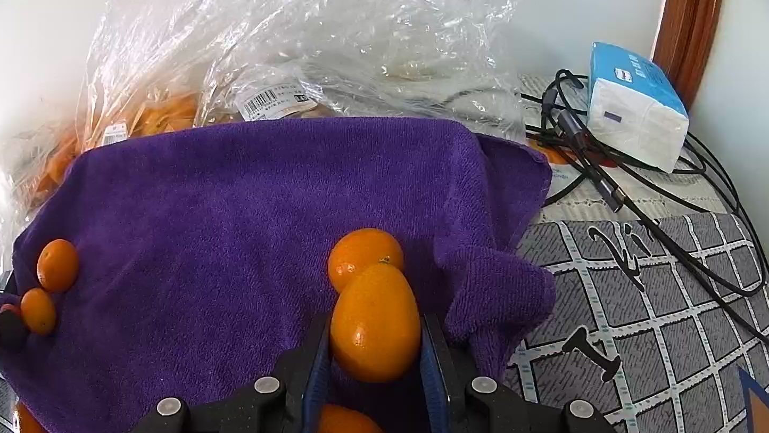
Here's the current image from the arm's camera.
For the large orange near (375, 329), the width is 2.9 cm.
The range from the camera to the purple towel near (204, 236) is 17.5 cm.
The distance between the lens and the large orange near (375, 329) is 9.9 cm.
